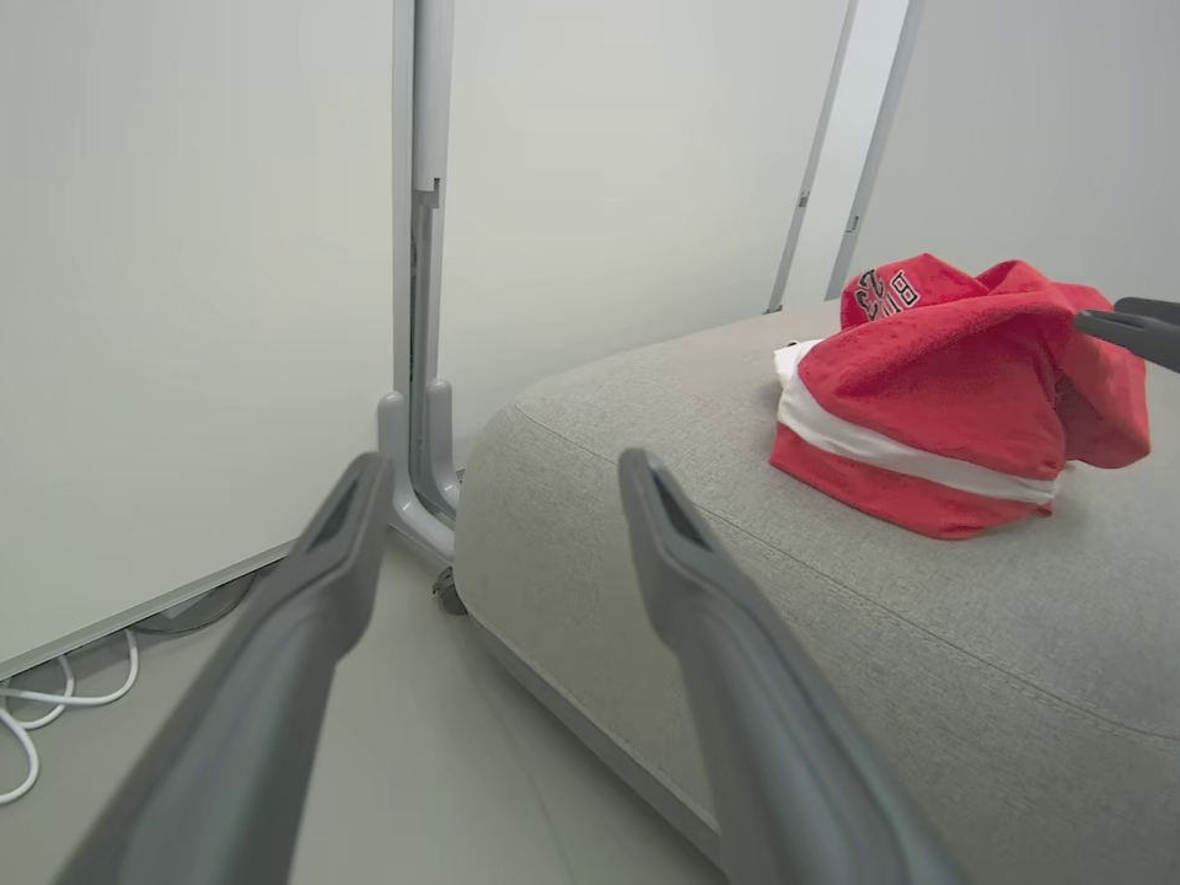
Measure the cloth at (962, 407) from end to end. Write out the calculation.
True size ≈ 15.7 cm
Opposite edges: (955, 537), (970, 276)
Size in pixels = sqrt((970 - 955)^2 + (537 - 276)^2) = 261 px
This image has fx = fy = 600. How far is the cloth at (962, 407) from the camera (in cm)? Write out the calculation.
Distance from the camera = focal length * true size / size in pixels = 600 * 15.7 / 261 = 36.1 cm
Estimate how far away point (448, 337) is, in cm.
80.7
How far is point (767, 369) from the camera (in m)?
0.580
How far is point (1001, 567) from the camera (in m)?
0.339
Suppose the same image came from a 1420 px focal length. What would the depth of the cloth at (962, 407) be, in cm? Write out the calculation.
Distance from the camera = focal length * true size / size in pixels = 1420 * 15.7 / 261 = 85.4 cm
